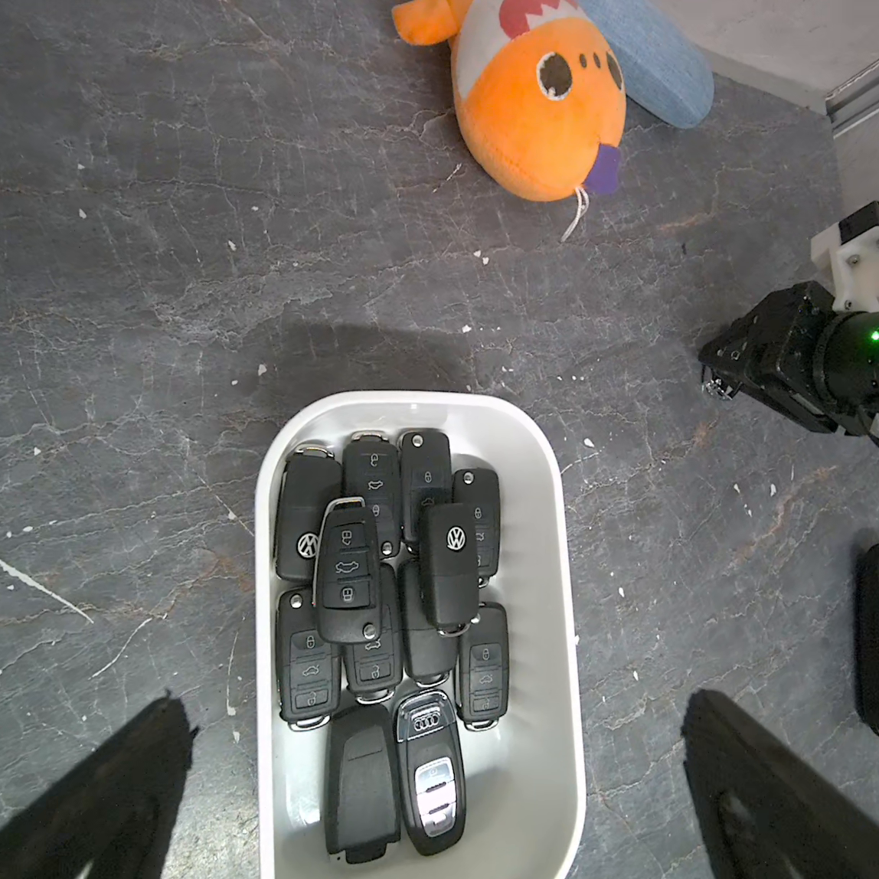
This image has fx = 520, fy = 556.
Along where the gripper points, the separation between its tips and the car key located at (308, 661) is 12.8 centimeters.
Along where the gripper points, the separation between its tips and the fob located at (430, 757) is 12.1 centimeters.
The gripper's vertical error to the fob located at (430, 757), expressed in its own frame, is 19.3 centimeters down.
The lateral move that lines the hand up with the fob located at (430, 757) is 0.3 centimeters to the left.
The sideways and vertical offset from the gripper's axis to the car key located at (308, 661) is 6.7 centimeters to the left and 13.0 centimeters down.
